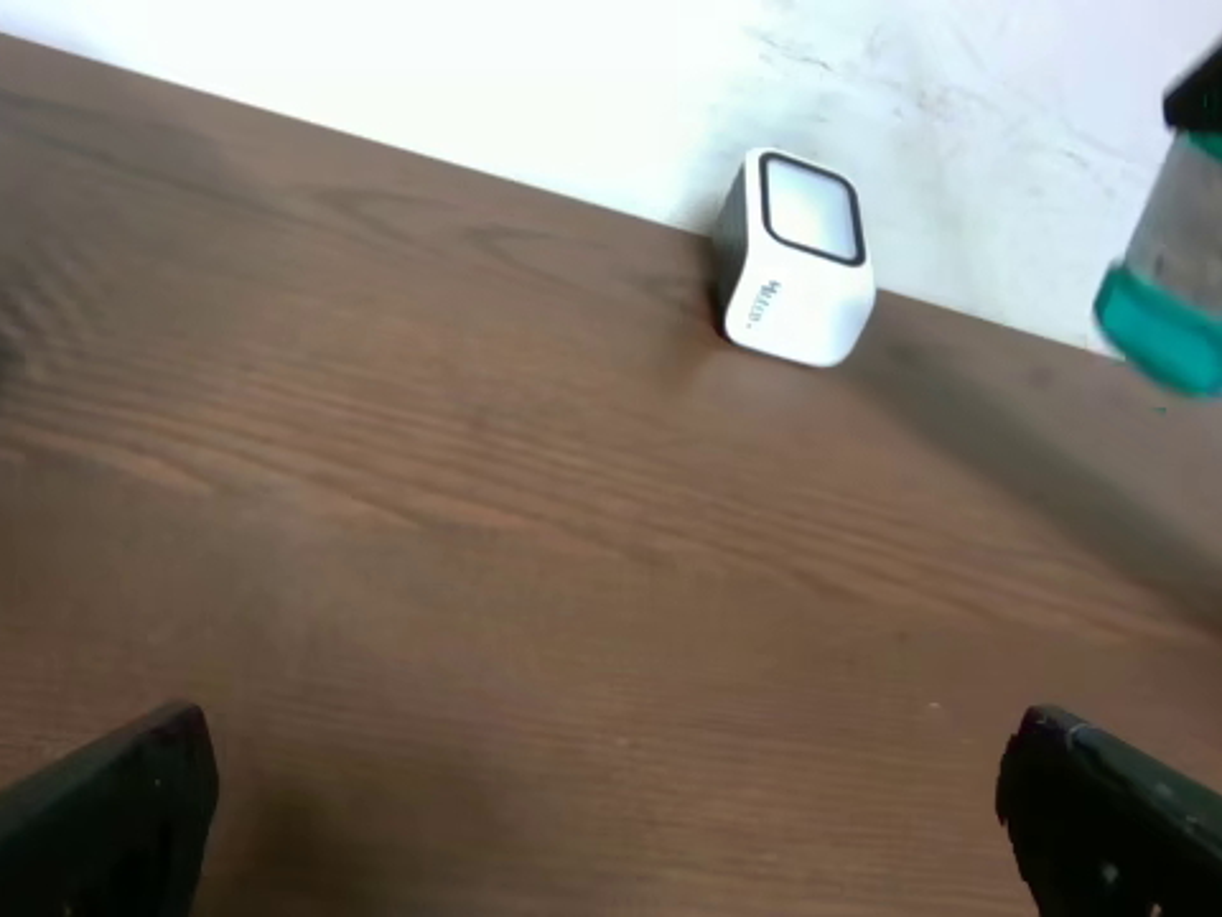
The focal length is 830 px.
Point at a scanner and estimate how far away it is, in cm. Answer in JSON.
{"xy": [795, 255], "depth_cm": 48.2}
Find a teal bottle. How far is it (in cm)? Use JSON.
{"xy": [1213, 243], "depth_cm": 32.6}
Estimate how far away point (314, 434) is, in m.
0.339
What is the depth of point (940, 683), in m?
0.357
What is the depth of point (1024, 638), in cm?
40.0
